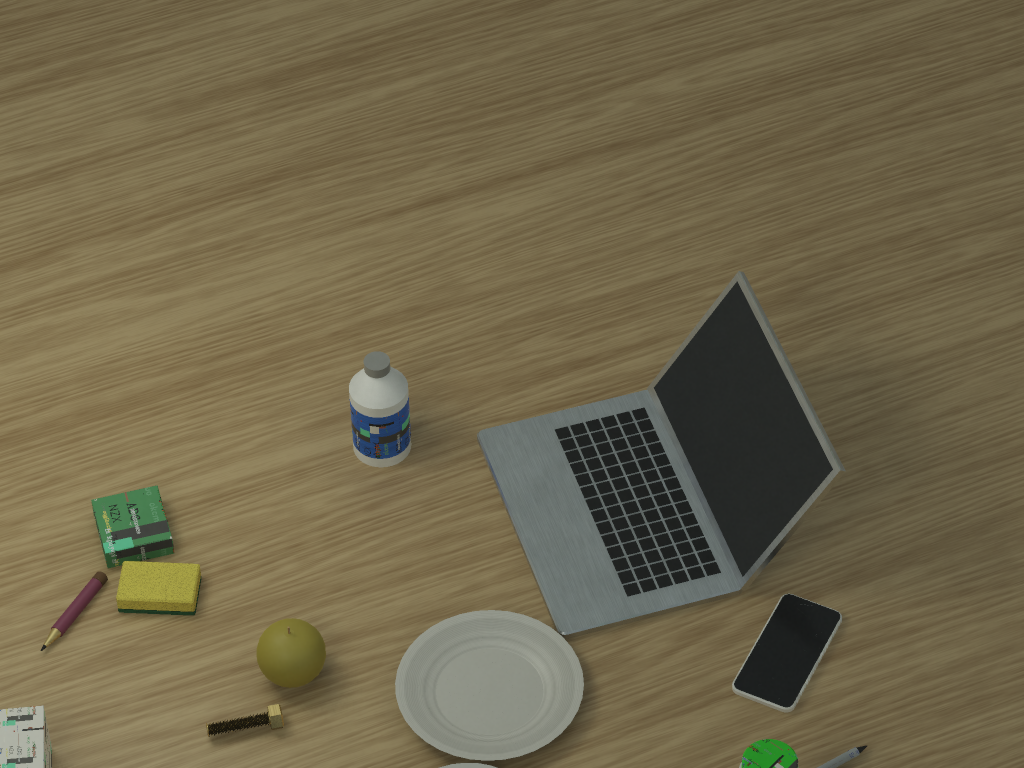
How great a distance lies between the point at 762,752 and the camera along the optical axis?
3361 mm

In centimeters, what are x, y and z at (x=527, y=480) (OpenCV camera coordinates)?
(1.8, 11.1, 378.1)

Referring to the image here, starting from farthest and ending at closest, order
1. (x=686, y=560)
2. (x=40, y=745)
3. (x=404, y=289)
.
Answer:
(x=404, y=289) > (x=686, y=560) > (x=40, y=745)

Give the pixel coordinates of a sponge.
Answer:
[158, 588]

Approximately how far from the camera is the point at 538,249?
4053 mm

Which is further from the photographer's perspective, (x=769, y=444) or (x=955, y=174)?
(x=955, y=174)

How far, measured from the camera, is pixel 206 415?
3.873 m

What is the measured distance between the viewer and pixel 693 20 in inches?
170.81

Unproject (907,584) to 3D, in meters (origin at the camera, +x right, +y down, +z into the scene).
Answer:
(0.444, 0.225, 3.685)

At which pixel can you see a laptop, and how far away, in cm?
(667, 477), 378.1 cm

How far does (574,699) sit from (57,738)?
0.562 meters

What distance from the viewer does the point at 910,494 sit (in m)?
3.775

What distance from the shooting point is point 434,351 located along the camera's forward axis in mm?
3938

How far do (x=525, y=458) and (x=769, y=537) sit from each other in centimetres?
32.5

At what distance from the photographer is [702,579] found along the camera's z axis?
12.068 ft

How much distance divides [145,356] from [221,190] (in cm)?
29.5

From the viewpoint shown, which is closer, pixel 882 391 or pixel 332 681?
pixel 332 681

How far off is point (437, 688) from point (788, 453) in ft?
1.538

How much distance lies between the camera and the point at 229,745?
354.7 centimetres
